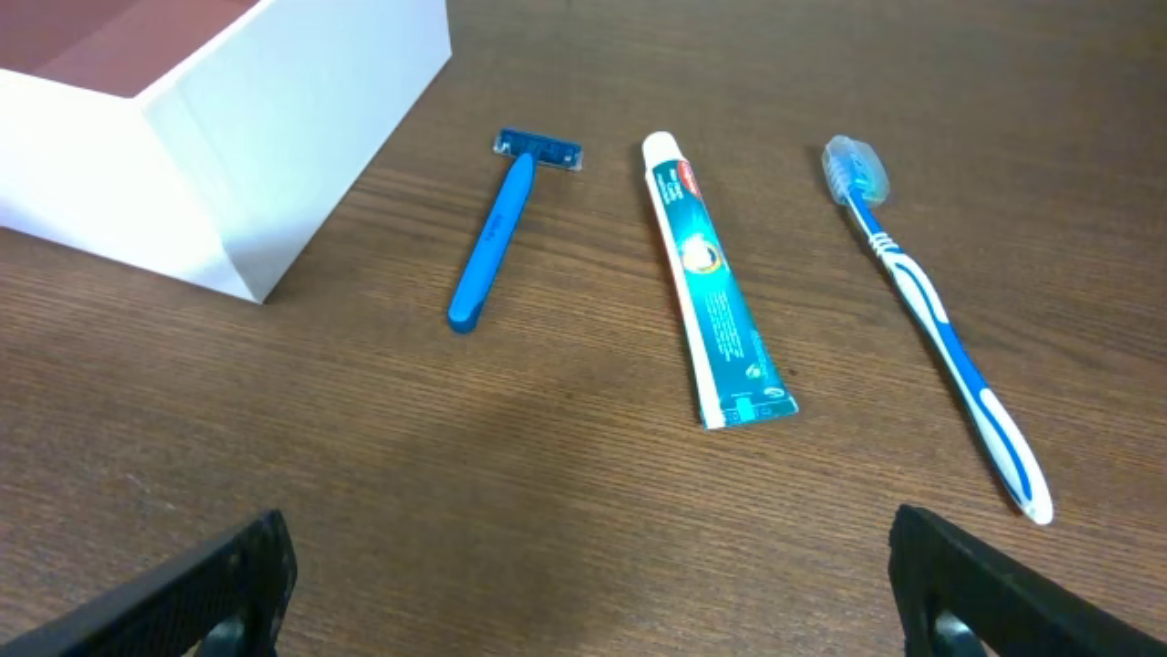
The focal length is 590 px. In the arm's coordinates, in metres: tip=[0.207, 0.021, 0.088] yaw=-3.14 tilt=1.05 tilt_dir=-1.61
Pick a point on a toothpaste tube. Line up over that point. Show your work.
Toothpaste tube: at (743, 395)
Going straight down, the gripper lands at: (556, 635)
Error right in the picture ≈ 0.065 m
Error up in the picture ≈ 0.079 m
Picture right, in the arm's axes = (cos(yaw), sin(yaw)) = (cos(-3.14), sin(-3.14)) = (-1.000, -0.002)
Picture up, in the arm's axes = (-sin(yaw), cos(yaw)) = (0.002, -1.000)
Move = error right × picture right + error up × picture up = 0.065 × (-1.000, -0.002) + 0.079 × (0.002, -1.000) = (-0.065, -0.079) m
Target = tip + move = (0.207, 0.021) + (-0.065, -0.079) = (0.142, -0.058) m
Length of the move = √((-0.065)² + (-0.079)²) = 0.102 m
Lined up before the move (within 0.02 m)? 0.102 ≥ 0.02, so no
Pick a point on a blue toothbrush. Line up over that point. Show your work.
Blue toothbrush: at (857, 176)
Going straight down, the gripper lands at: (556, 635)
Error right in the picture ≈ 0.138 m
Error up in the picture ≈ 0.198 m
Picture right, in the arm's axes = (cos(yaw), sin(yaw)) = (cos(-3.14), sin(-3.14)) = (-1.000, -0.002)
Picture up, in the arm's axes = (-sin(yaw), cos(yaw)) = (0.002, -1.000)
Move = error right × picture right + error up × picture up = 0.138 × (-1.000, -0.002) + 0.198 × (0.002, -1.000) = (-0.138, -0.198) m
Target = tip + move = (0.207, 0.021) + (-0.138, -0.198) = (0.069, -0.177) m
Length of the move = √((-0.138)² + (-0.198)²) = 0.241 m
Lined up before the move (within 0.02 m)? 0.241 ≥ 0.02, so no
